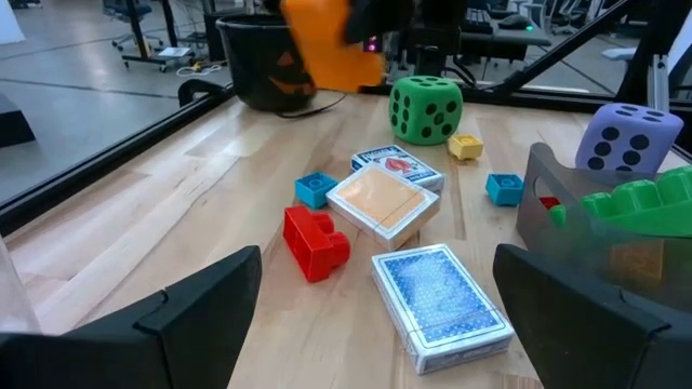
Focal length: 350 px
- If x increases rightward in the image, is the image x of the red block near [318, 244] minus the image x of the green die near [426, 102] positive or negative?
- negative
- Would sliding the green die near [426, 102] a little rightward in the image bring it nearer to the blue block near [314, 185]?
- no
- In this photo, which way should my eyes move to go from the green block near [647, 205] to the blue block near [314, 185], right or left?
- left
- If a cord tied at the lens exactly reached the orange block near [344, 68], would it be too short for the green die near [426, 102]?
- yes
- If the camera image were flipped horizontally, on which side of the red block near [318, 244] would the green block near [647, 205] appear, right or left?
- left
- If this photo were converted to a disparity image with closer points shown lighter, which would be lighter, the green die near [426, 102] or the green block near [647, 205]?
- the green block
